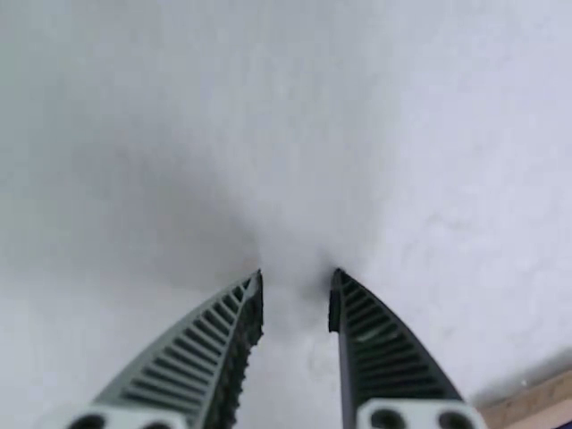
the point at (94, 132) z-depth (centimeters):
12.1
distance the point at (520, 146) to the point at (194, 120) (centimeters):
9.4
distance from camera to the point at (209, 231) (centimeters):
13.1
